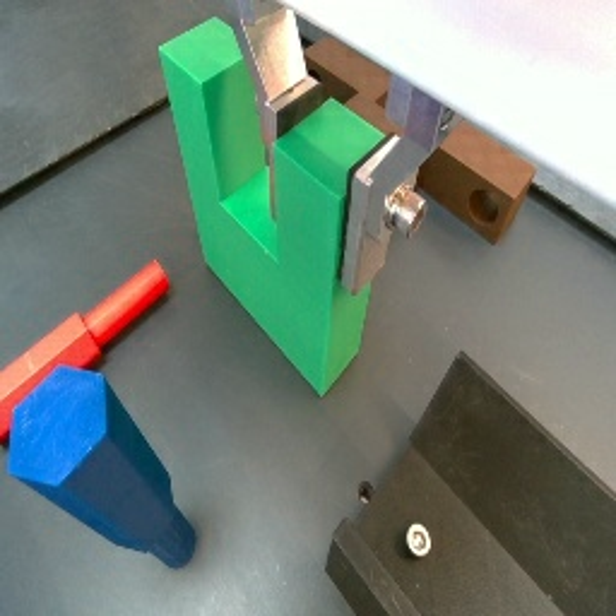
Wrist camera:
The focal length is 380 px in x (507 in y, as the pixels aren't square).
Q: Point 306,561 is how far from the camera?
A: I'd say 0.161 meters.
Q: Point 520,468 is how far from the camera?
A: I'd say 0.153 meters.
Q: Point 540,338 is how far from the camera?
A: I'd say 0.213 meters.
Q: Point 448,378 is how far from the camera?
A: I'd say 0.166 meters.
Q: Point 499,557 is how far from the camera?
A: I'd say 0.157 meters.
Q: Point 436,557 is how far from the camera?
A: I'd say 0.157 meters.
